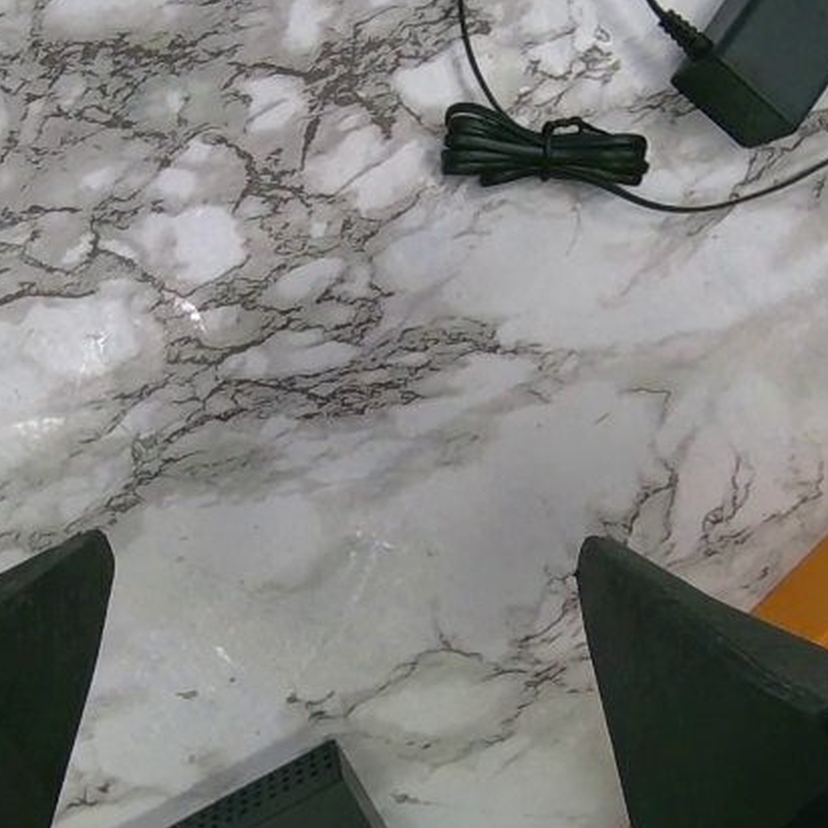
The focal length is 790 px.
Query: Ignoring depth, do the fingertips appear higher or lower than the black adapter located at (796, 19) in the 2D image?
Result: lower
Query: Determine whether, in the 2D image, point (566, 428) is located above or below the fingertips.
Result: above
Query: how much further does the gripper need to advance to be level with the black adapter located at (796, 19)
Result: 0.15 m
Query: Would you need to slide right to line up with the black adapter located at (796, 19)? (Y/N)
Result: Y
